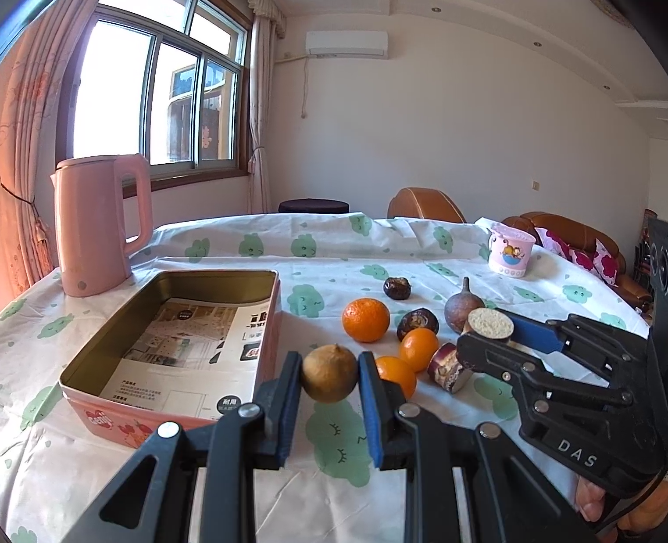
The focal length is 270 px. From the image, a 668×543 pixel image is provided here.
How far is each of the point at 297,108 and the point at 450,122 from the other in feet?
4.88

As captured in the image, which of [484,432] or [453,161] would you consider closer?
[484,432]

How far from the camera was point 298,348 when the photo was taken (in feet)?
0.77

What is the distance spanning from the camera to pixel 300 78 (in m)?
2.16

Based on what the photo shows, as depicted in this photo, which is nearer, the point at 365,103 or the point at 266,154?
the point at 365,103

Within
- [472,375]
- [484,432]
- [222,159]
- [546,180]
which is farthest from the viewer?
[546,180]

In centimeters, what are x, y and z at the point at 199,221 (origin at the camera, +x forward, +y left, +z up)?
(46.5, 25.8, 9.9)

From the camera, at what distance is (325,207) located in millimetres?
2091

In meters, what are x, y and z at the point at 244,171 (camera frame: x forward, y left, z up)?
(2.193, 0.791, 0.901)

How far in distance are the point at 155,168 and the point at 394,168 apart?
6.606 ft

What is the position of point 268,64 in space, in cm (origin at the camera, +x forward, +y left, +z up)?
(190.6, 59.1, 195.0)

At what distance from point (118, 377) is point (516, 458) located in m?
0.27

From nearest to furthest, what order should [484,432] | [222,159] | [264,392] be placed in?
[484,432] → [264,392] → [222,159]

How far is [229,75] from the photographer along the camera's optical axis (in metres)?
1.77

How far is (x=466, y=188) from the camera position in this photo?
7.711 feet

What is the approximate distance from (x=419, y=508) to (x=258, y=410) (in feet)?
0.18

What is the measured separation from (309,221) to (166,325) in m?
0.32

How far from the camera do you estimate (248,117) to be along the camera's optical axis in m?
2.05

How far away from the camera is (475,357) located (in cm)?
13.0

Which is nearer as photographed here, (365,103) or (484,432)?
(484,432)

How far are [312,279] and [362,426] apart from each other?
241 mm

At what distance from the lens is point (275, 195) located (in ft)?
8.49

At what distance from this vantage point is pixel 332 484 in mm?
116
